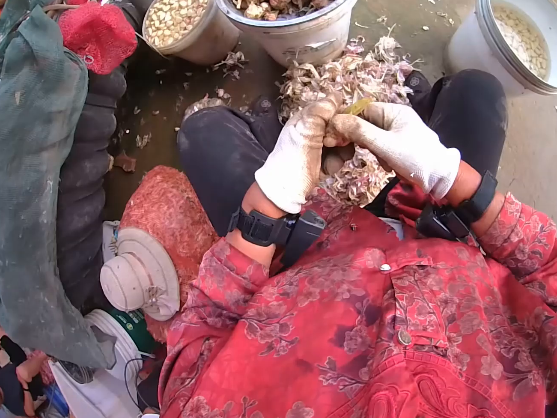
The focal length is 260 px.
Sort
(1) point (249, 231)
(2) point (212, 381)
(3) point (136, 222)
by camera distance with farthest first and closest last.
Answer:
1. (3) point (136, 222)
2. (1) point (249, 231)
3. (2) point (212, 381)

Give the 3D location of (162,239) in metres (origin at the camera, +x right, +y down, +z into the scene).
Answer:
(-0.339, 0.089, 0.714)

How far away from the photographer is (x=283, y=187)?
270 millimetres

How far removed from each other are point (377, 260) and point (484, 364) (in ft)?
0.492

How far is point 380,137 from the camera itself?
8.95 inches

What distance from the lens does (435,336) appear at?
15.0cm

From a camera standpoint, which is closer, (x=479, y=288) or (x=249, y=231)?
(x=479, y=288)

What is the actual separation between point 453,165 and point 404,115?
71 millimetres

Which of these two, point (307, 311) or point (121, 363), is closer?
point (307, 311)

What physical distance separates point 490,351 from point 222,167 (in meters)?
0.381

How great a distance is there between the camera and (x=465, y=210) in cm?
21.9

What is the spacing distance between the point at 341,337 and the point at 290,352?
1.79 inches

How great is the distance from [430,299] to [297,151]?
0.602 feet

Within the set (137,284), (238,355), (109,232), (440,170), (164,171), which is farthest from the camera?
(109,232)

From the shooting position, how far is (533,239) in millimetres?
181

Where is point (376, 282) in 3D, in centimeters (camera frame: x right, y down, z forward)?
(8.7, 6.8, 22.3)

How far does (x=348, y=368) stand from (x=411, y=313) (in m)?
0.063

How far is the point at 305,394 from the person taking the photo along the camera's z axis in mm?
146

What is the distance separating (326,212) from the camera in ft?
1.345

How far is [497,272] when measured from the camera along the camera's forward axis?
0.210 meters

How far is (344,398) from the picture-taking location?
0.469 ft

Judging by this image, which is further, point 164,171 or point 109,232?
point 109,232

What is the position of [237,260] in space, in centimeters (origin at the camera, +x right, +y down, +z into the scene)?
(-4.7, 5.8, 29.2)
